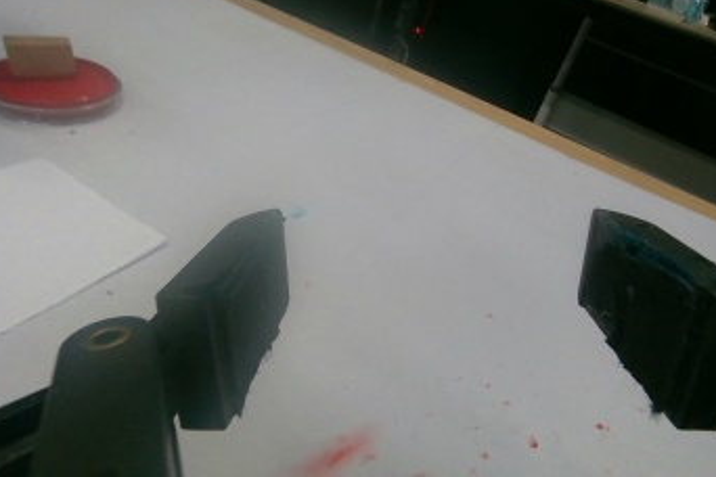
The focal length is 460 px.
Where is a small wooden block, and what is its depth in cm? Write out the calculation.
Pixel: (40, 53)
Endpoints: (38, 36), (38, 76)
Size in pixels = 76 − 36 = 40 px
Physical size ≈ 2.5 cm
Depth = focal length × physical size ÷ size in pixels = 460 × 2.5 ÷ 40 = 28.8 cm
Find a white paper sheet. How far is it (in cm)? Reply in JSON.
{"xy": [47, 239], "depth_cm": 22.1}
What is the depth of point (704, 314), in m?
0.067
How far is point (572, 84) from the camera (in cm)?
161.1
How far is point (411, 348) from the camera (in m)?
0.224
